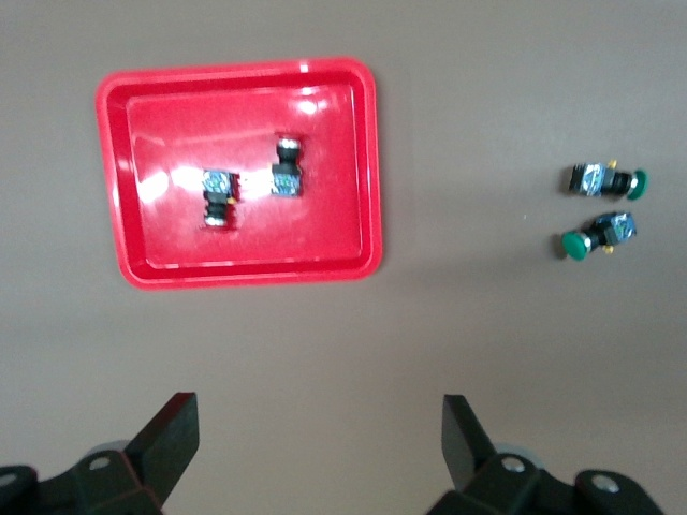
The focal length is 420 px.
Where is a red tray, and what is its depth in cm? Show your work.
Location: (170, 123)
Endpoints: (106, 180), (377, 167)
Size in pixels = sqrt((377 - 106)^2 + (180 - 167)^2) = 271 px
Physical size ≈ 33.3 cm
Depth = focal length * physical size / size in pixels = 420 * 33.3 / 271 = 51.6 cm
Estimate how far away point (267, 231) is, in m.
0.544
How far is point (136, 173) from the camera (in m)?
0.532
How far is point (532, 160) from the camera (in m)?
0.526
